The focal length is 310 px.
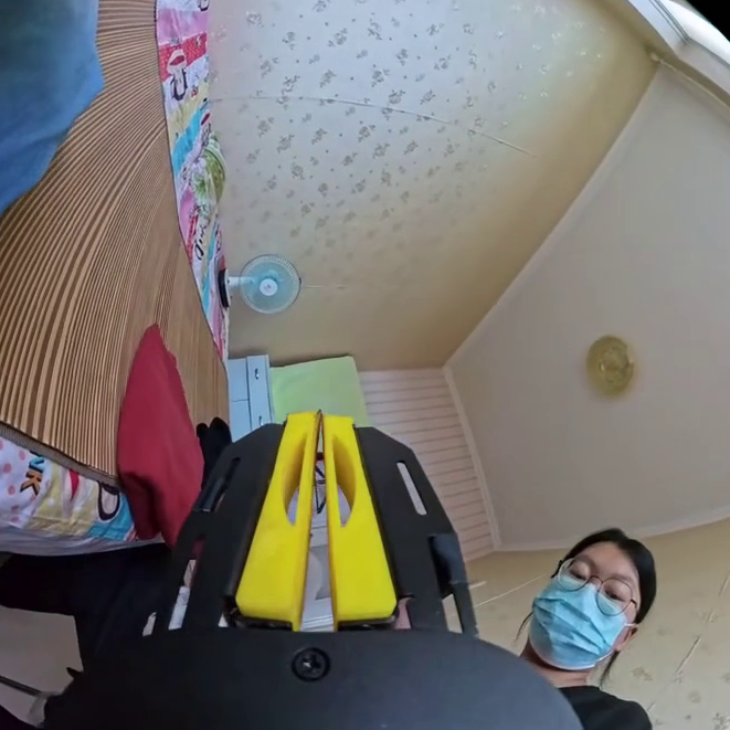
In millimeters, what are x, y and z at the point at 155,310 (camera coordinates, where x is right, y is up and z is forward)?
(-500, 151, 649)

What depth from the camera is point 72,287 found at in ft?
0.960

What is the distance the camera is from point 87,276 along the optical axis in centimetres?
33.5

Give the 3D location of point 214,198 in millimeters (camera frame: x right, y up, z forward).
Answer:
(-701, 854, 1331)

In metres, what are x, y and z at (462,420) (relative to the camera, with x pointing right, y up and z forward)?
(1.244, -0.667, 3.844)

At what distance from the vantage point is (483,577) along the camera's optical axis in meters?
2.239

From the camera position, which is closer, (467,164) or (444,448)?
(467,164)

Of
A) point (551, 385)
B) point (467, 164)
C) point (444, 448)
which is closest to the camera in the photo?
point (467, 164)

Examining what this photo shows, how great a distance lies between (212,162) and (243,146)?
296mm

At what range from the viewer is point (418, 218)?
7.197 ft

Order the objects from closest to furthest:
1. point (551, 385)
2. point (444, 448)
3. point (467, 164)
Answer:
point (467, 164) → point (551, 385) → point (444, 448)

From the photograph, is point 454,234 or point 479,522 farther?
point 479,522

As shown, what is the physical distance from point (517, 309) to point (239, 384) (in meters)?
2.807

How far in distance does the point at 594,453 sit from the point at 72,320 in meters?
3.075

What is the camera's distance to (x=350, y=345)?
11.060 ft

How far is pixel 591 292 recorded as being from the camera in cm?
215.8

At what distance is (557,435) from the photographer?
255.3 cm

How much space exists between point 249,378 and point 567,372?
2919 millimetres

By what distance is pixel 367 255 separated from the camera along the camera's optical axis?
2.412m

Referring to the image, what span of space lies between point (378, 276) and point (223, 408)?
1.717 metres

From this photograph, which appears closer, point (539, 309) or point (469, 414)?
point (539, 309)

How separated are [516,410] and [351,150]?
272.0 centimetres

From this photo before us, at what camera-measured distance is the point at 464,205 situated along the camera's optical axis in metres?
2.148
